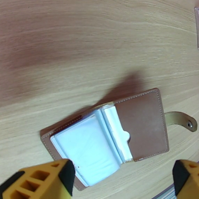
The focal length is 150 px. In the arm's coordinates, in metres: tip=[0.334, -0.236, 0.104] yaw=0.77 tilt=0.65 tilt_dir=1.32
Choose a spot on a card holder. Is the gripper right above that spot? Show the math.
Card holder: pixel (119, 134)
Spot straight below the gripper: (82, 128)
Gap right in the image ≈ 0.049 m
Gap up in the image ≈ -0.017 m
Image right, in the arm's axes = (cos(yaw), sin(yaw)) = (cos(0.77), sin(0.77)) = (0.718, 0.696)
Image up, in the arm's axes = (-sin(yaw), cos(yaw)) = (-0.696, 0.718)
Move = gap right × image right + gap up × image up = 0.049 × (0.718, 0.696) + (-0.017) × (-0.696, 0.718) = (0.047, 0.022) m
Goal = tip + move = (0.334, -0.236) + (0.047, 0.022) = (0.381, -0.214) m
Distance to move = √(0.047² + 0.022²) = 0.052 m
Lined up (within 0.02 m)? 0.052 ≥ 0.02, so no
